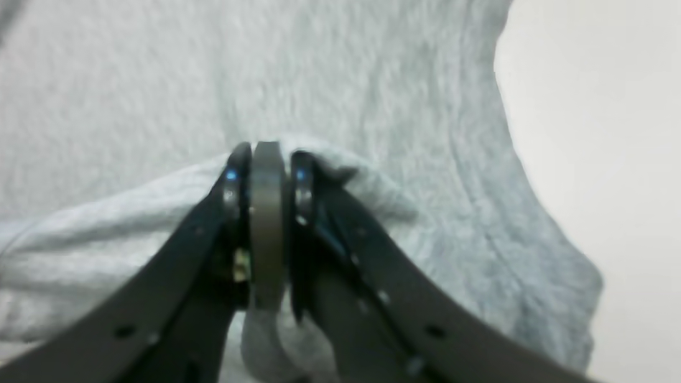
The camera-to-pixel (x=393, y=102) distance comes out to 20 centimeters.
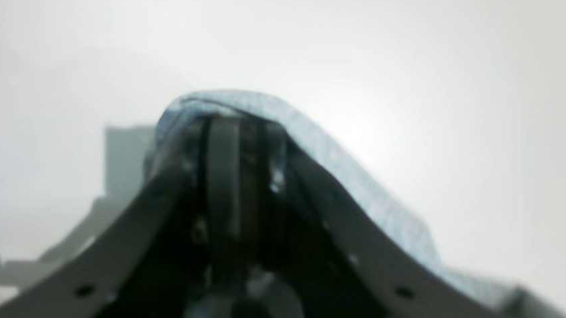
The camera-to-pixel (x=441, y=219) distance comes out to 17 centimeters.
